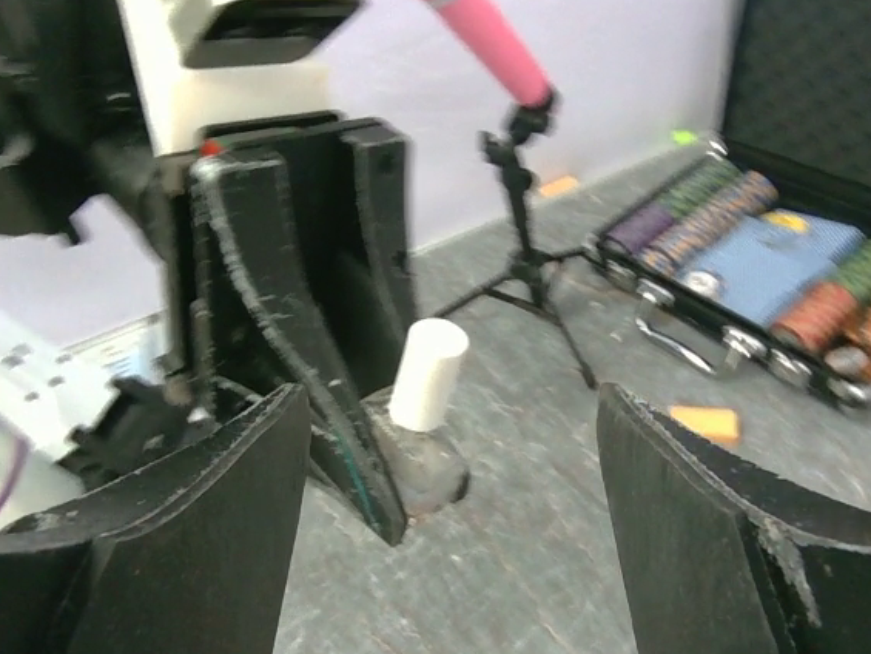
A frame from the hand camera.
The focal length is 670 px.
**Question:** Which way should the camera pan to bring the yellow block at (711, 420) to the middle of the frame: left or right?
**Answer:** right

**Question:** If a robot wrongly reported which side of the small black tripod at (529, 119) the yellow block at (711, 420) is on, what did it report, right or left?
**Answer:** left

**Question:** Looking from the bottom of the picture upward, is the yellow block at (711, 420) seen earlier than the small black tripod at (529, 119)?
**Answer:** yes

